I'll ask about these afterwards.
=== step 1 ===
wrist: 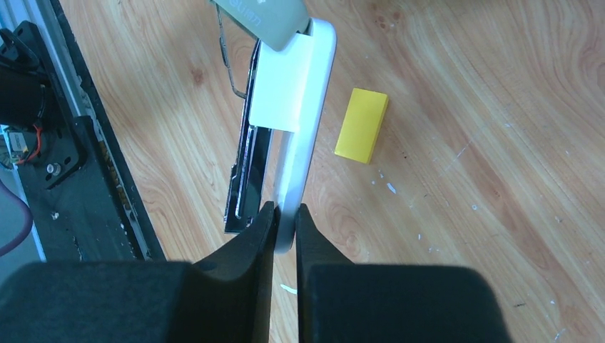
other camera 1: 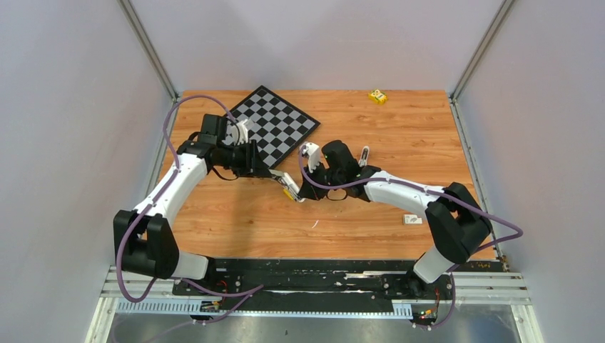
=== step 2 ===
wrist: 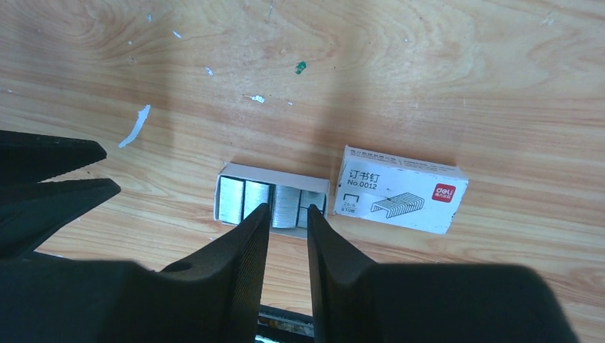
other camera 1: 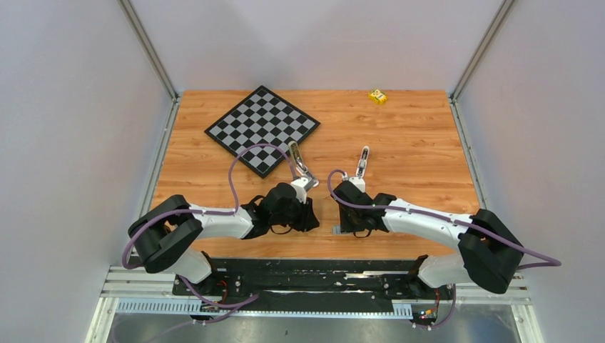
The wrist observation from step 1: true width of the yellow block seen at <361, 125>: 2.6 centimeters.
